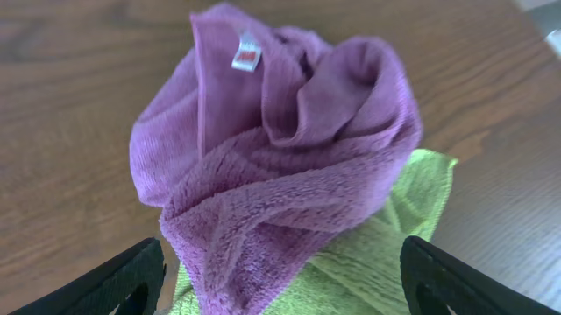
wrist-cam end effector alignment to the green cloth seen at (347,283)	0.040 m to the right, 0.062 m down
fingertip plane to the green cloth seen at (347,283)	0.046 m
